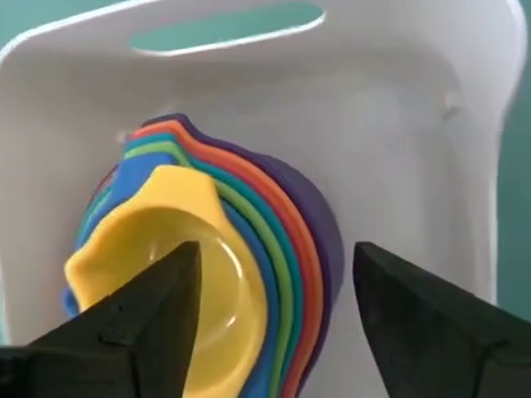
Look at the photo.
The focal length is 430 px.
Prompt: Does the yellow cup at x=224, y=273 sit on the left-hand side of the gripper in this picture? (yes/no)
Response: yes

